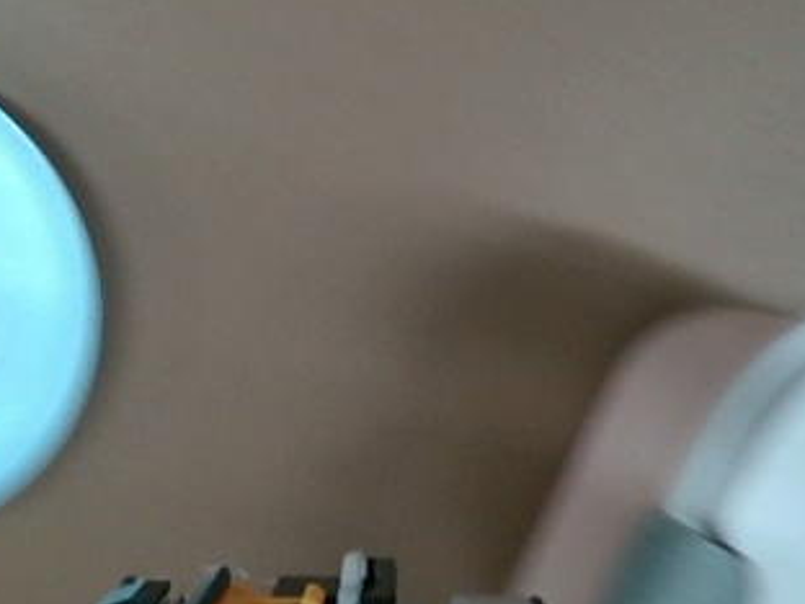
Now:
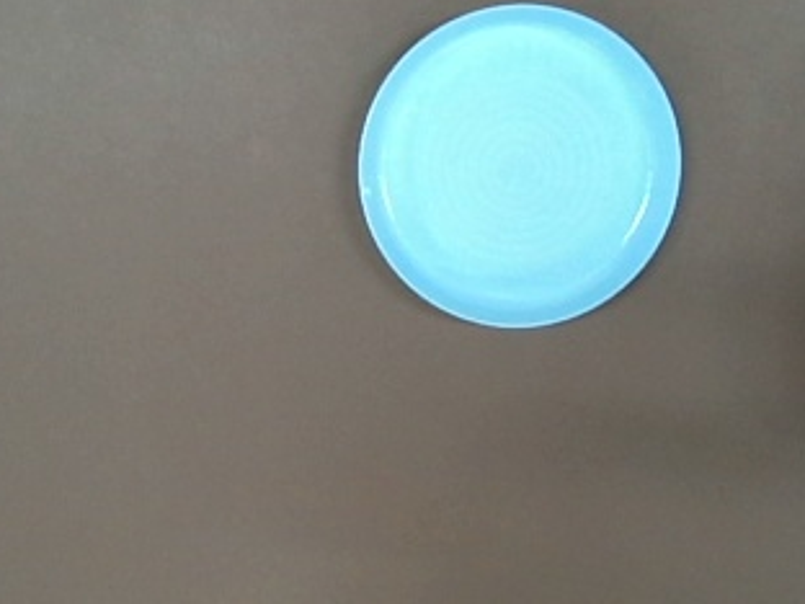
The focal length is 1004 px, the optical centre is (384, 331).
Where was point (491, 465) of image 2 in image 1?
out of view
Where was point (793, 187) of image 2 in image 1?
[268, 400]
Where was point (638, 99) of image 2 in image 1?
[47, 226]
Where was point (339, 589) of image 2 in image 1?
out of view
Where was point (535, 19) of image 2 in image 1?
out of view
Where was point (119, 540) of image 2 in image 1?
out of view
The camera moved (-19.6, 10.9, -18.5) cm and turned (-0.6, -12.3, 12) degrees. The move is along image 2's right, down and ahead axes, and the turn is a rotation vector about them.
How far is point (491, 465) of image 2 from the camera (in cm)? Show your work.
Match in image 1: out of view, so can't triangulate
Depth by eye: about 63.6 cm
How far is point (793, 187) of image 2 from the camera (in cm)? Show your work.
Match in image 1: (268, 400)
Lens distortion: small
Without the rotation = (268, 400) rotated by (0.6, 12.3, -12) degrees = (499, 389)
Parallax in x = 499 - 793 = -294 px
Pixels from centre = 499 - 384 = 115 px
Depth = (focal length * move right - pixels from centre * move ahead) / parallax = (1004 * (-19.6) - 115 * (-18.5)) / (-294) = (-19678.4 - (-2127.5)) / (-294) = -17550.9 / (-294) = 59.7 cm
